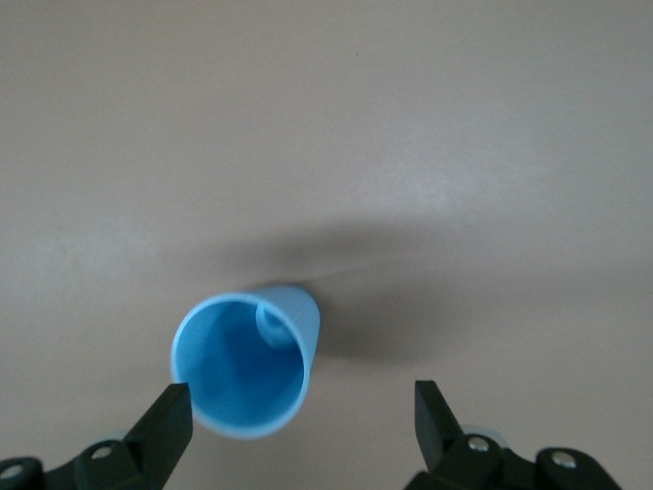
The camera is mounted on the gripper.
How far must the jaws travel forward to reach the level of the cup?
~4.6in.
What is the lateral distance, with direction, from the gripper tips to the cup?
1.9in left.
